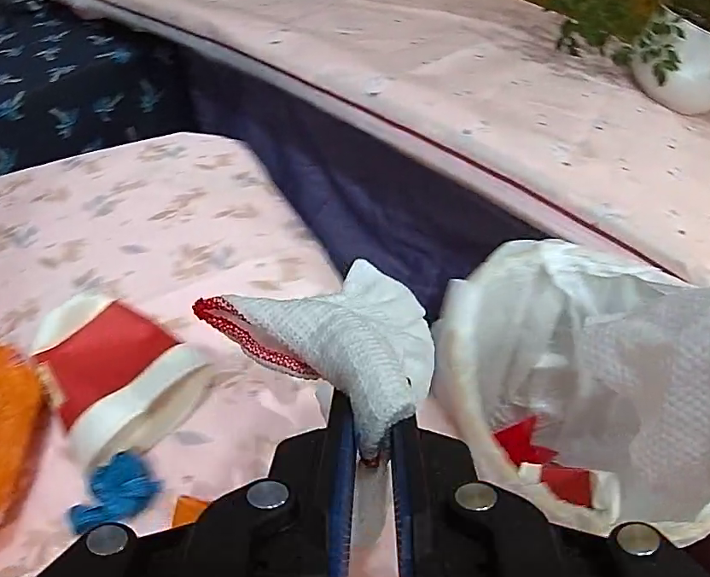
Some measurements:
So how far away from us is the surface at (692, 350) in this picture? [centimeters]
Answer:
Around 17.2 centimeters.
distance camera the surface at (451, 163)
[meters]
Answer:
Around 0.457 meters.
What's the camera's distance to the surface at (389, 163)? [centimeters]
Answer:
Around 66.7 centimeters.
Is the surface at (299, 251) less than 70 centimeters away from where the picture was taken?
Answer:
Yes.
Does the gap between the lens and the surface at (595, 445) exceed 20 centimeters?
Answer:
Yes.
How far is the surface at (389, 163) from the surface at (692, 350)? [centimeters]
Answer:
Around 53.6 centimeters.
